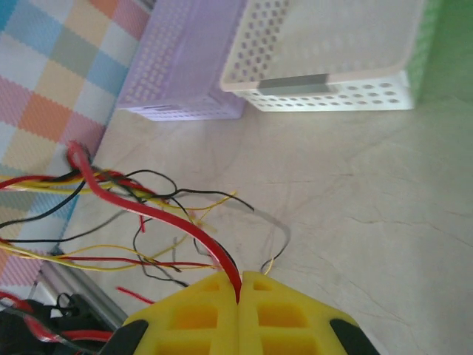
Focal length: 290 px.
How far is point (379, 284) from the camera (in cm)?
25.7
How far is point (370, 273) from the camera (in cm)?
26.4
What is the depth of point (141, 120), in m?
0.628
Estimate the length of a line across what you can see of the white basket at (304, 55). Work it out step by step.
True size ≈ 21.2 cm
Opposite edges: (229, 55), (427, 55)
Size in the image = 427 - 229 = 198 px
